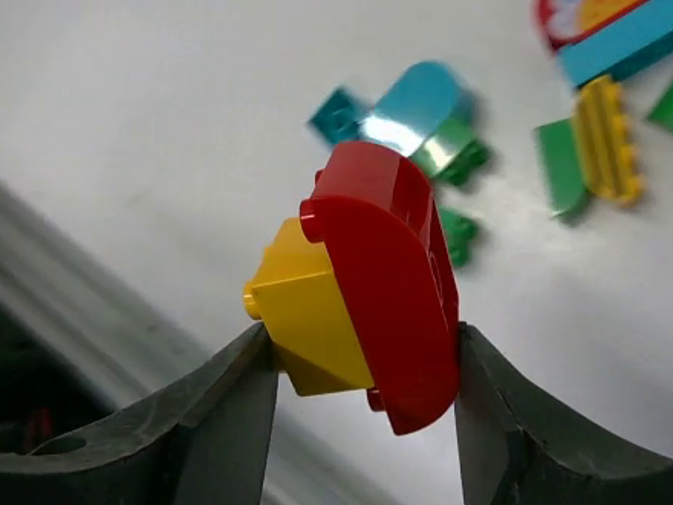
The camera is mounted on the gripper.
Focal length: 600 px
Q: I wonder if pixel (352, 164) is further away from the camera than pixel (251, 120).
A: No.
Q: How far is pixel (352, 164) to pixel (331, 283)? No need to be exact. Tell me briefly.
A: ~27 mm
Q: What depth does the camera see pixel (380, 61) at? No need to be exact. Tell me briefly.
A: It's roughly 376 mm from the lens.
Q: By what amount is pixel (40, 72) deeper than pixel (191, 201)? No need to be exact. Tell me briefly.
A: 86 mm farther.
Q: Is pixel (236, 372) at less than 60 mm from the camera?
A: No.
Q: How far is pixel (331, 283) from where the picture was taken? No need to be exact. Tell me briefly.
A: Depth: 124 mm.
